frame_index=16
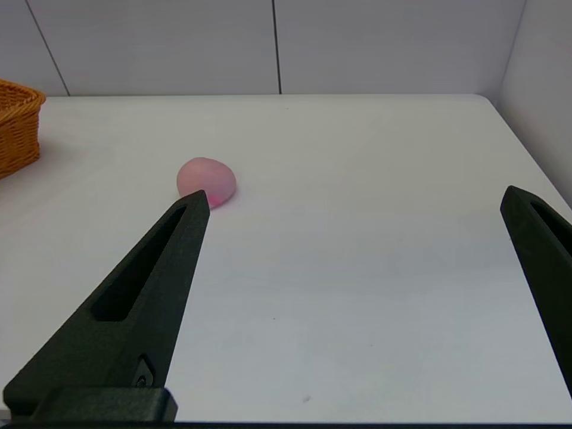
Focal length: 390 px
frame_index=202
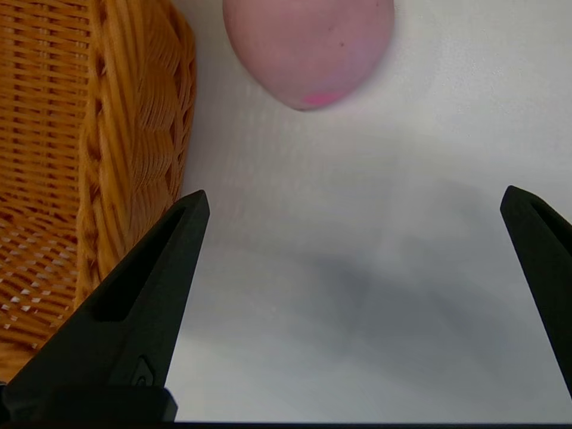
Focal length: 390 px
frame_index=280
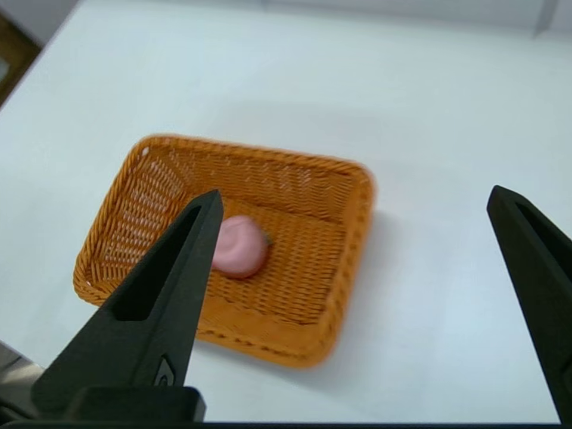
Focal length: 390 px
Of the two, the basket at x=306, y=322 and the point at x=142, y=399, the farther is the basket at x=306, y=322.
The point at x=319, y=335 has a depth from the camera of 32.5 cm.
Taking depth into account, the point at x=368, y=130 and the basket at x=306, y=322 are 24.0 cm apart.
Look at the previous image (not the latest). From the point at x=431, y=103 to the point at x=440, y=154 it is 2.6 cm.
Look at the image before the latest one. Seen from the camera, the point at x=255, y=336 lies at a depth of 23.9 cm.
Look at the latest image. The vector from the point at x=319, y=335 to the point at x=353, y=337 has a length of 7.0 cm.
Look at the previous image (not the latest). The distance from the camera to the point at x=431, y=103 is 18.6 cm.
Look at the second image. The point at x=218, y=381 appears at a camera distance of 25.3 cm.
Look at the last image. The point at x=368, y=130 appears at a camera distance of 46.7 cm.
